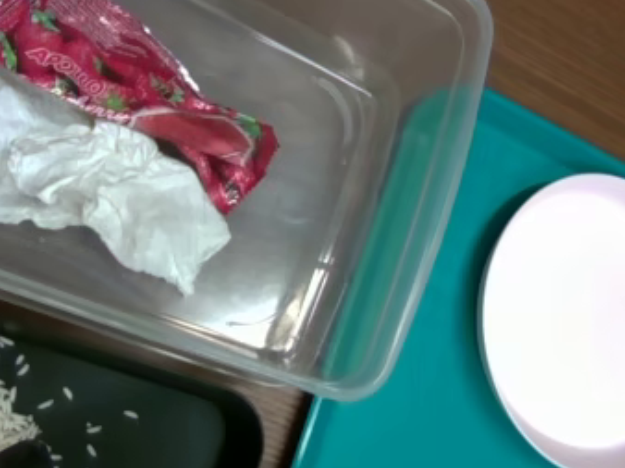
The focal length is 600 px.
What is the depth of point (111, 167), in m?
0.265
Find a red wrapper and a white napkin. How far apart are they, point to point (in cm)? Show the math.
Red wrapper: pixel (54, 32), depth ≈ 25.1 cm
White napkin: pixel (74, 171), depth ≈ 25.7 cm
Gap in the image plane ≈ 5.8 cm
Depth gap = 25.7 - 25.1 = 0.6 cm
Distance = sqrt(gap in the image plane^2 + depth gap^2) = sqrt(5.8^2 + 0.6^2) = 5.8 cm
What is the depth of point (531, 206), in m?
0.366
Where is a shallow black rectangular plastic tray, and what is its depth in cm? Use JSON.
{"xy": [172, 467], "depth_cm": 29.2}
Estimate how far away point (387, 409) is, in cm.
33.4
